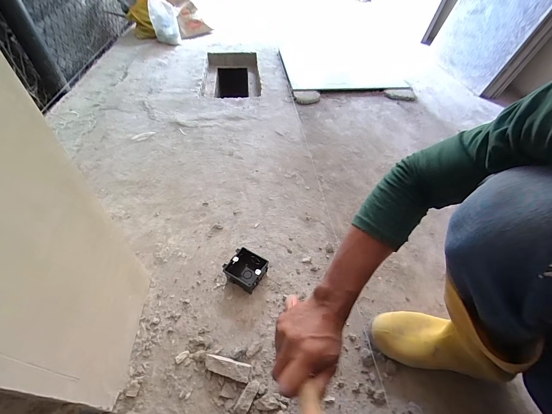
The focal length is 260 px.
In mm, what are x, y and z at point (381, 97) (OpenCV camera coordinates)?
(519, -539, 1276)

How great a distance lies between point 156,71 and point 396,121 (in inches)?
49.09

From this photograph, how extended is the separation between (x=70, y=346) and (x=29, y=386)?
2.60 inches

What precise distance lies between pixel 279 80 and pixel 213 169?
78.0 centimetres

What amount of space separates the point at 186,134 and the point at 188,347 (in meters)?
0.785

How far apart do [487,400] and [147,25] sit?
7.489ft

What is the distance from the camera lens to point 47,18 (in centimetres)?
122.1

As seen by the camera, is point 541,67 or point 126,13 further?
point 126,13

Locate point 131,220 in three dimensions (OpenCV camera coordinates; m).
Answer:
(-0.412, 0.037, 0.742)

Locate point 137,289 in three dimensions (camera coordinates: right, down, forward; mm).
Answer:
(-283, 167, 528)

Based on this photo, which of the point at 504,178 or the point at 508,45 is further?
the point at 508,45

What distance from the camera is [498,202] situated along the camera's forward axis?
0.744 feet

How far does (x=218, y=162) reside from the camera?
2.988ft

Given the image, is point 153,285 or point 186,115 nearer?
point 153,285

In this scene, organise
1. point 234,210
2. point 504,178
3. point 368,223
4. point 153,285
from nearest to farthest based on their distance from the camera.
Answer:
point 504,178 → point 368,223 → point 153,285 → point 234,210

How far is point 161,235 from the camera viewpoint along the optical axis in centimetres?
70.9

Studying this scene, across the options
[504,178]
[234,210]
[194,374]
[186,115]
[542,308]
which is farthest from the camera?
[186,115]

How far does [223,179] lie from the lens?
85.4cm

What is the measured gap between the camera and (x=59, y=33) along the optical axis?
1.295 m

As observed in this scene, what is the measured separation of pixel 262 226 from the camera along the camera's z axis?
2.403ft

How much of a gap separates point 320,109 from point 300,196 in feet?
1.869

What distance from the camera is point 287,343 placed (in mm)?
326

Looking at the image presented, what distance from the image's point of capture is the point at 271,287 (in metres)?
0.608
